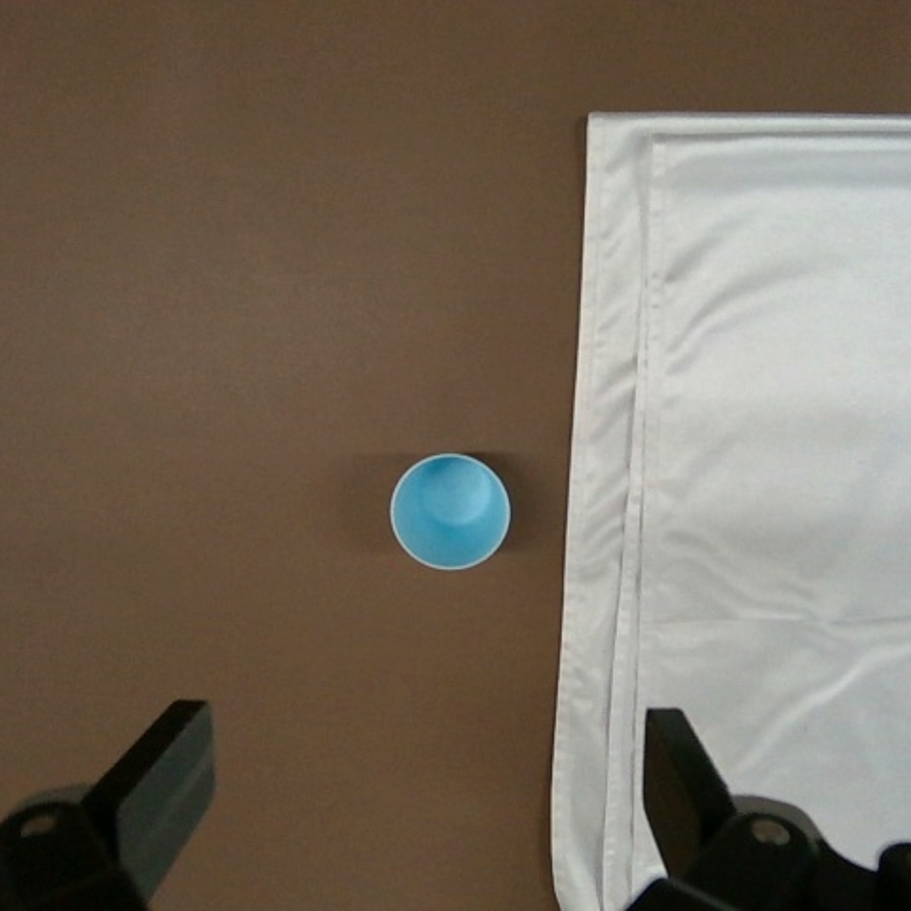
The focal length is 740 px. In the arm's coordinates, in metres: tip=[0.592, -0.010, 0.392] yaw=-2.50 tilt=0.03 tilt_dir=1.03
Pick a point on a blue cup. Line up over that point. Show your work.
Blue cup: pixel (450, 511)
Going straight down, the gripper lands at: (478, 496)
Error right in the picture ≈ -0.020 m
Error up in the picture ≈ -0.012 m
Picture right, in the arm's axes = (cos(yaw), sin(yaw)) = (cos(-2.50), sin(-2.50)) = (-0.801, -0.598)
Picture up, in the arm's axes = (-sin(yaw), cos(yaw)) = (0.598, -0.801)
Move = error right × picture right + error up × picture up = -0.020 × (-0.801, -0.598) + (-0.012) × (0.598, -0.801) = (0.009, 0.022) m
Target = tip + move = (0.592, -0.010) + (0.009, 0.022) = (0.601, 0.012) m
Length of the move = √(0.009² + 0.022²) = 0.024 m
Lined up before the move (within 0.02 m)? 0.024 ≥ 0.02, so no
